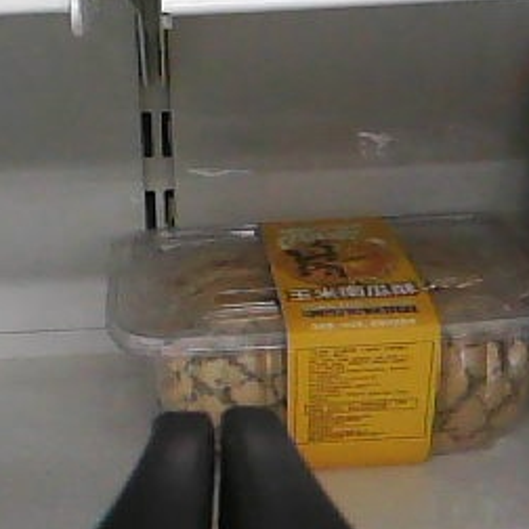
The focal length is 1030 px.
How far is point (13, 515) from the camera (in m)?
0.514
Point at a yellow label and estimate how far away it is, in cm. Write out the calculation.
Pixel: (362, 318)
Edges: (288, 349), (438, 329)
Apparent size = √((438 − 288)² + (349 − 329)²) = 151 px
Real size ≈ 7.1 cm
Depth = focal length × real size / apparent size = 1030 × 7.1 / 151 = 48.4 cm
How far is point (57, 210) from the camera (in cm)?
63.8
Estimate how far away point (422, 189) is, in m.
0.635
